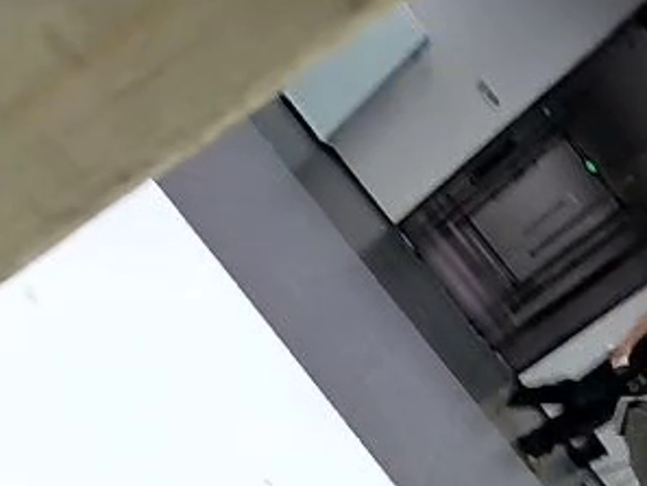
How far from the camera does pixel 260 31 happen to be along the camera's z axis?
63 millimetres

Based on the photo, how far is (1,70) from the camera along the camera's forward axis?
62 mm

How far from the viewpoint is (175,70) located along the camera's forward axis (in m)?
0.06

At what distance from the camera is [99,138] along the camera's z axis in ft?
0.21

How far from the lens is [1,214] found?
0.220ft

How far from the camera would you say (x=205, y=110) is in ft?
0.21

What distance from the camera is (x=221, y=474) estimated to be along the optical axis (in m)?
0.27
